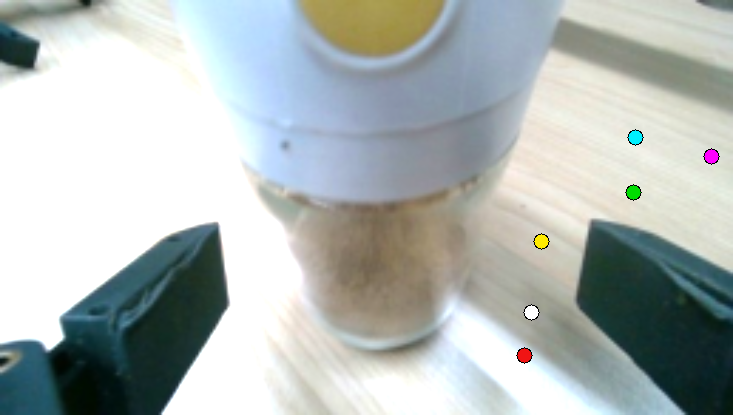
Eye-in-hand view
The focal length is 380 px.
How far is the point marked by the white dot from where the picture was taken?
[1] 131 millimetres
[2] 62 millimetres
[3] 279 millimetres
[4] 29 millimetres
1
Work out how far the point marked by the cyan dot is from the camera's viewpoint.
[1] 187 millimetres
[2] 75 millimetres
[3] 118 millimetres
1
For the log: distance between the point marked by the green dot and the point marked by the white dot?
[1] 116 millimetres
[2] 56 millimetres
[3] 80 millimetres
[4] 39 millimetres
3
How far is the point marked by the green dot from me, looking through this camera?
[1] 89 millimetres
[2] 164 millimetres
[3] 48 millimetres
2
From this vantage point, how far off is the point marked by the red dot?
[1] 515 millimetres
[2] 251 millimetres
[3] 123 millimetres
3
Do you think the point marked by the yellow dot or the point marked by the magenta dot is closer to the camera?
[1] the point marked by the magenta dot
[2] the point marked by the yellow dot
2
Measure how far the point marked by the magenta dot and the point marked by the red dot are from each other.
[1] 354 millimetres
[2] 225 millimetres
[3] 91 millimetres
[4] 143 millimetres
4
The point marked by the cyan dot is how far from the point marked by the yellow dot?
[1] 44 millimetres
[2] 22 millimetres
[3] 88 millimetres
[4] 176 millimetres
3
